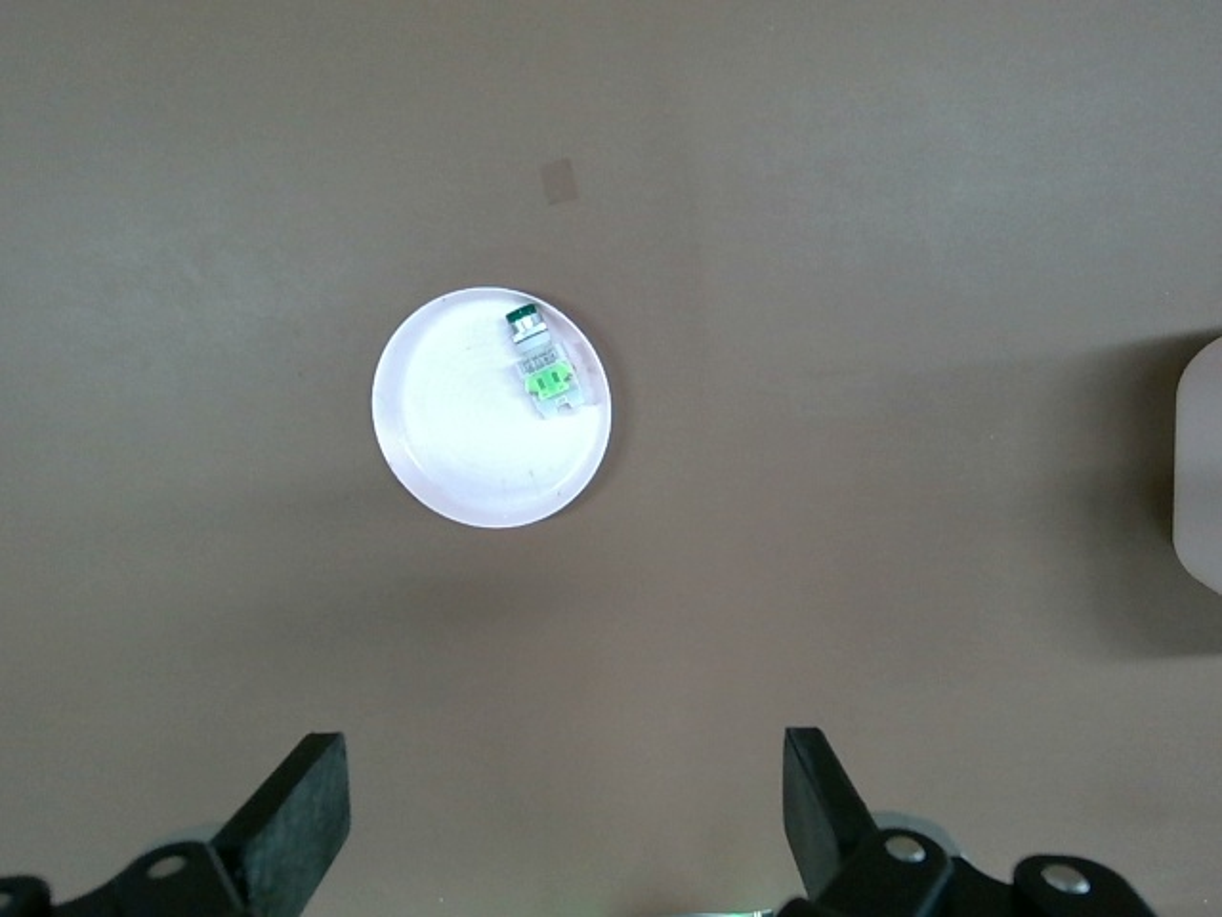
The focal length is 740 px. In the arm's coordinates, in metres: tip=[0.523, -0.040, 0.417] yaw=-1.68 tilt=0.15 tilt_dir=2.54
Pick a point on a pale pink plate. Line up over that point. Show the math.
Pale pink plate: at (461, 440)
Going straight down, the gripper lands at: (641, 429)
Error right in the image: about -0.143 m
Error up in the image: about -0.007 m
Image right, in the arm's axes = (cos(yaw), sin(yaw)) = (cos(-1.68), sin(-1.68)) = (-0.109, -0.994)
Image up, in the arm's axes = (-sin(yaw), cos(yaw)) = (0.994, -0.109)
Move = error right * image right + error up * image up = -0.143 * (-0.109, -0.994) + (-0.007) * (0.994, -0.109) = (0.009, 0.143) m
Goal = tip + move = (0.523, -0.040) + (0.009, 0.143) = (0.532, 0.103) m
Length of the move = sqrt(0.009^2 + 0.143^2) = 0.143 m
Lined up already (within 0.02 m)? 0.143 >= 0.02, so no
